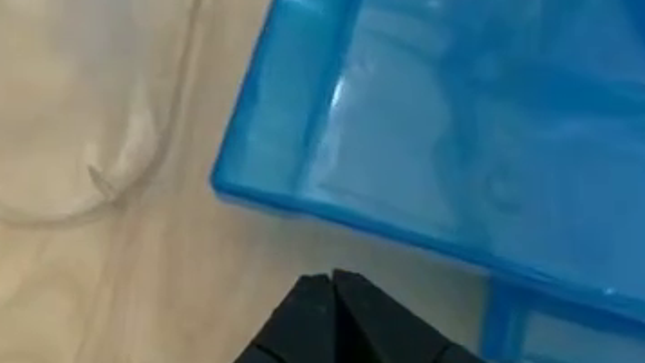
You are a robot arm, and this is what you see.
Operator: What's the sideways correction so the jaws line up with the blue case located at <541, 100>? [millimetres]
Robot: right by 57mm
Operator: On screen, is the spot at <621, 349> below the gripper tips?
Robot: yes
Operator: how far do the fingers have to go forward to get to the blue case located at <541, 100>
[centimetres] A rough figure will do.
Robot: 5cm
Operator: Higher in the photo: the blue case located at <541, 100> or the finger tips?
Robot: the blue case located at <541, 100>
